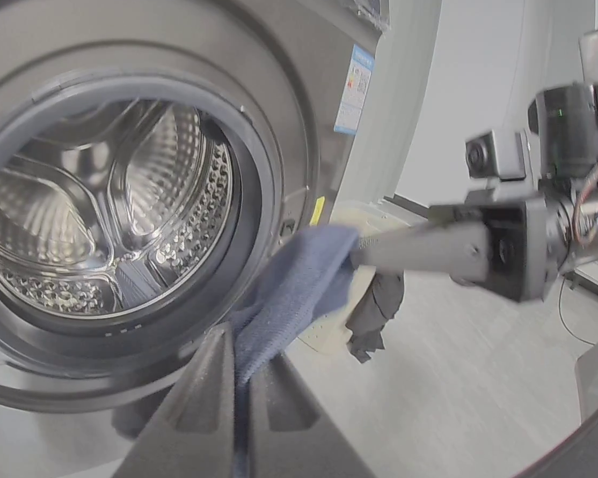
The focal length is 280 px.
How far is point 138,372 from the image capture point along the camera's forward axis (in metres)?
0.29

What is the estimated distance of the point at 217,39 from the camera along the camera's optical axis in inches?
6.83

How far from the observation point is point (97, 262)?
47.2 centimetres

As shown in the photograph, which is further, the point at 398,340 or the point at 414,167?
the point at 414,167

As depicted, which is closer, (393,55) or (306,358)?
(306,358)

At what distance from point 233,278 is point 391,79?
1698 millimetres

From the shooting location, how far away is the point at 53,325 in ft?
0.78

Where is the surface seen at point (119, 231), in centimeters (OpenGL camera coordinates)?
(-35.2, 0.3, -48.4)

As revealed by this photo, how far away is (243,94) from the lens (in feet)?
0.73

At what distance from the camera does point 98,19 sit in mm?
106

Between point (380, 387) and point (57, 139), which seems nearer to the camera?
point (57, 139)

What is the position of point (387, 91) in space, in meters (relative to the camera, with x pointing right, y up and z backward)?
(0.582, 0.874, -1.566)

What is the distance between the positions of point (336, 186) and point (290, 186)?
0.327 ft

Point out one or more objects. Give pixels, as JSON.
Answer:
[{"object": "cloth", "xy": [294, 287]}]

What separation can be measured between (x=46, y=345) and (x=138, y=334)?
0.393ft

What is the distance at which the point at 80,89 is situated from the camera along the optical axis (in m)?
0.12

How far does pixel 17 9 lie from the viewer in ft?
0.22

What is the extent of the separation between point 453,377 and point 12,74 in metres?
1.17
